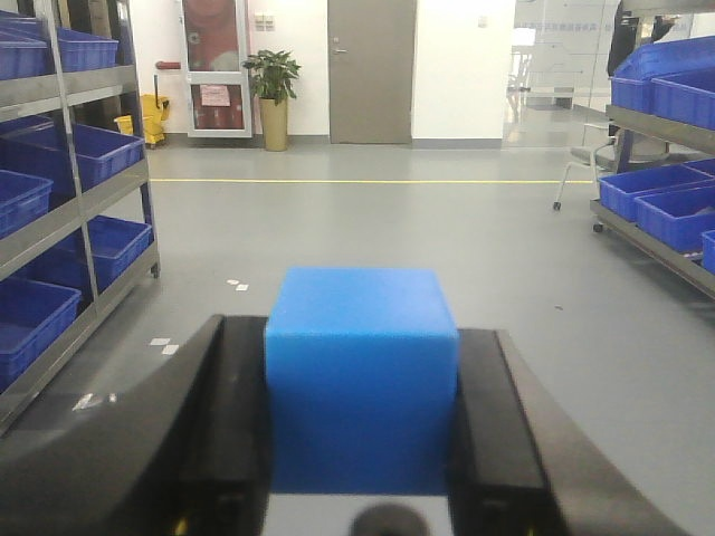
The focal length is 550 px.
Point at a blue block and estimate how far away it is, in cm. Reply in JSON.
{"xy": [363, 341], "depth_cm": 8.9}
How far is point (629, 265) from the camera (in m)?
2.708
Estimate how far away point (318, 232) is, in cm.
319.9
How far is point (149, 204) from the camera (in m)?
2.496
